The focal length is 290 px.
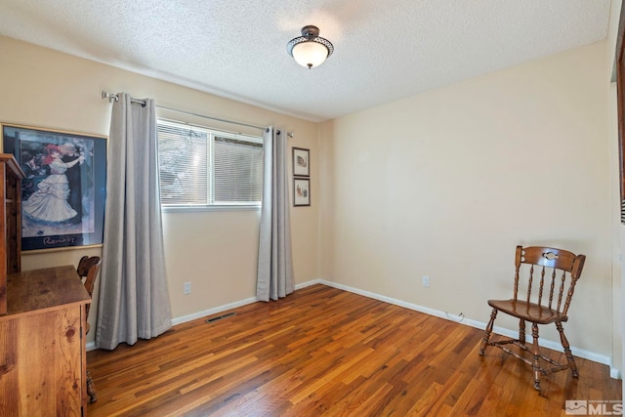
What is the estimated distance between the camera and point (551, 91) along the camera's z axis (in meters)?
2.41

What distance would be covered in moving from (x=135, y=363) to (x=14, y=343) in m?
1.08

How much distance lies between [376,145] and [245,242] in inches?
80.8

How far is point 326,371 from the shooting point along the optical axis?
212cm

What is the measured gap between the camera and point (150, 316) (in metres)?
2.62

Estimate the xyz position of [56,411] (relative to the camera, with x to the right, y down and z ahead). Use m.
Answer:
(-1.23, 0.98, 1.39)

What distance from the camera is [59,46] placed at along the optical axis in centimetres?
223

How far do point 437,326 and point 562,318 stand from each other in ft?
3.56

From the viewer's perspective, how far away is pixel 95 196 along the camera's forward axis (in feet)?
7.93

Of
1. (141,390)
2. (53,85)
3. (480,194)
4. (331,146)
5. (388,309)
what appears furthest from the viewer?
(331,146)

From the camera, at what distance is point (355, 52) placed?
2.34 meters

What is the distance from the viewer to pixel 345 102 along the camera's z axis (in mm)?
3504

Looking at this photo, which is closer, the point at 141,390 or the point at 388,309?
the point at 141,390

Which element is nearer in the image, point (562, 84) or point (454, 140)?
point (562, 84)

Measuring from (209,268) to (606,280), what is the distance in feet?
11.6

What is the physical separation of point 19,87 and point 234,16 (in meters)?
1.73

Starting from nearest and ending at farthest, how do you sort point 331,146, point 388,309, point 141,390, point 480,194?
point 141,390
point 480,194
point 388,309
point 331,146

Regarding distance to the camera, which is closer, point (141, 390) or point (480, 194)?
point (141, 390)

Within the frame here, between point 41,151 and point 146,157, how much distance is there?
0.70 m

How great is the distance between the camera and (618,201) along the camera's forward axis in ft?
6.29

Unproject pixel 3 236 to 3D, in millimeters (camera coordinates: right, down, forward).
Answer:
(-1385, 127, 1289)

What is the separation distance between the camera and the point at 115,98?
2.46 m

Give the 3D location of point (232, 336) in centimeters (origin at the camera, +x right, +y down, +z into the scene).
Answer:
(-74, 119, 268)
